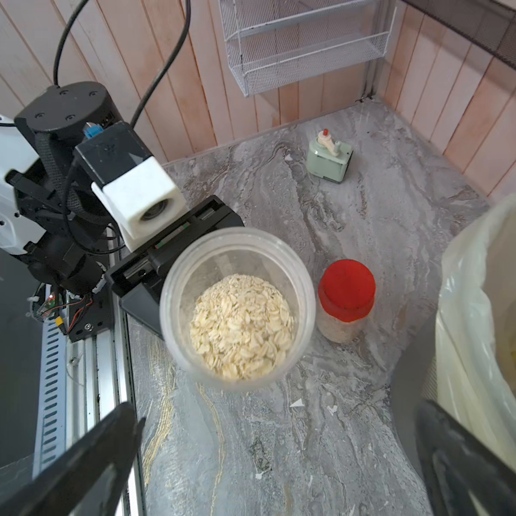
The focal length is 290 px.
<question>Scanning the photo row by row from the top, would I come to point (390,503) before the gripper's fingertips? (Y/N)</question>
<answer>N</answer>
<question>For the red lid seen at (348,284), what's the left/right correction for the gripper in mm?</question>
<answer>right: 83 millimeters</answer>
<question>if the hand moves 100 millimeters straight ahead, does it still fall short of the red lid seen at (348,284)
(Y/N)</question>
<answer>Y</answer>
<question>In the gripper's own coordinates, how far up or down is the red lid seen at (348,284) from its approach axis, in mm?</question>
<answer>down: 101 millimeters</answer>
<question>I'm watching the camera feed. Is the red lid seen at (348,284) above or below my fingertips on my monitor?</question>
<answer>above</answer>
